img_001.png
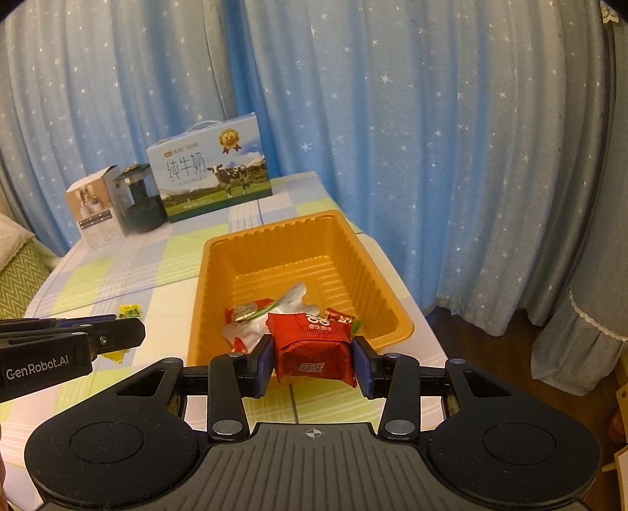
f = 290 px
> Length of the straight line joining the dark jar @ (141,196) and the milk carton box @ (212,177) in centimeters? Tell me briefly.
approx 20 cm
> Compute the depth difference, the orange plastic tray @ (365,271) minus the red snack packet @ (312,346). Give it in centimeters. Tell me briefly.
21 cm more distance.
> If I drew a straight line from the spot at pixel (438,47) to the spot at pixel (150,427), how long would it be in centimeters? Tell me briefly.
The distance is about 95 cm.
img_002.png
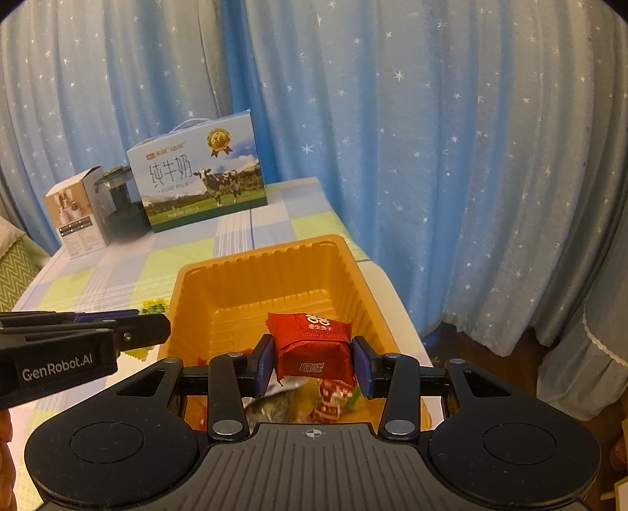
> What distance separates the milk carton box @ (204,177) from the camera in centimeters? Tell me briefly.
Approximately 56 cm.
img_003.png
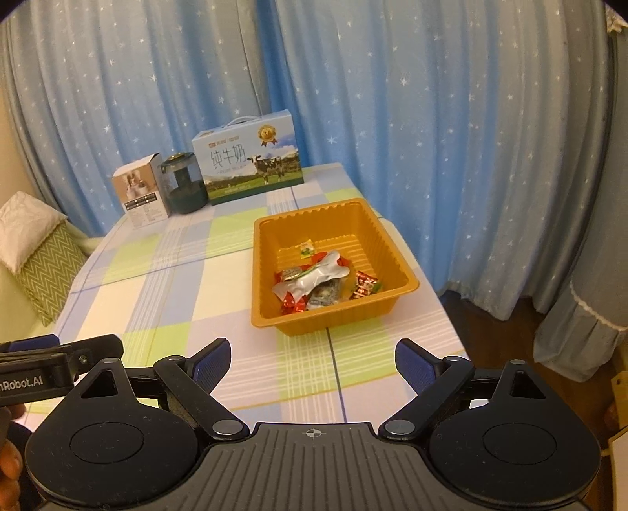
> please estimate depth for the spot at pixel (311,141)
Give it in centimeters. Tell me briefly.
Approximately 89 cm.
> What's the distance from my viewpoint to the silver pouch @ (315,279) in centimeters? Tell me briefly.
43 cm, roughly.
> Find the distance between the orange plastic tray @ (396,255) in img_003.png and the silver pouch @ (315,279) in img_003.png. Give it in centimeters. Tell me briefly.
They're about 12 cm apart.
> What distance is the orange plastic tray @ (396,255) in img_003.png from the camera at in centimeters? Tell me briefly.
It's 41 cm away.
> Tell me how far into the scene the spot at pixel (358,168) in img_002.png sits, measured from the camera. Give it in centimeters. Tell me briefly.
Roughly 75 cm from the viewpoint.
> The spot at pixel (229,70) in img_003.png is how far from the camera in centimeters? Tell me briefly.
About 72 cm.
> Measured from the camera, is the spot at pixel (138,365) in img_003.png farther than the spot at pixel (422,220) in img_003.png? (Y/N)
N
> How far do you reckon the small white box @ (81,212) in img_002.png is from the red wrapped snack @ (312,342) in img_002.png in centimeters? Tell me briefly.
70 cm or so.
